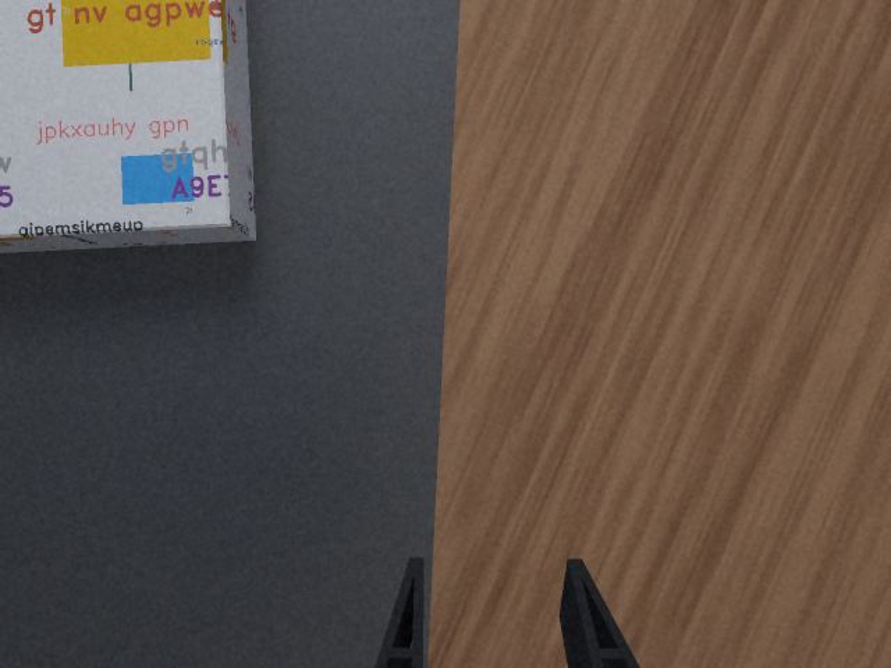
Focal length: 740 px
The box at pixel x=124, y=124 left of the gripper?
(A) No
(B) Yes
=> B
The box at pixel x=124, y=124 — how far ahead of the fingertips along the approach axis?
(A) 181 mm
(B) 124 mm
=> B
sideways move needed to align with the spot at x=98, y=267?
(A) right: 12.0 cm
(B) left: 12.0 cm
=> B
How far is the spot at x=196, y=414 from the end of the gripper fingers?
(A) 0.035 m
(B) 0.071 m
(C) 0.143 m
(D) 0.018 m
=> C
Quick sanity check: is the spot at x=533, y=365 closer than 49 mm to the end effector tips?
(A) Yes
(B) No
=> B
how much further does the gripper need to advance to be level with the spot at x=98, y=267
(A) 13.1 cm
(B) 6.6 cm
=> A
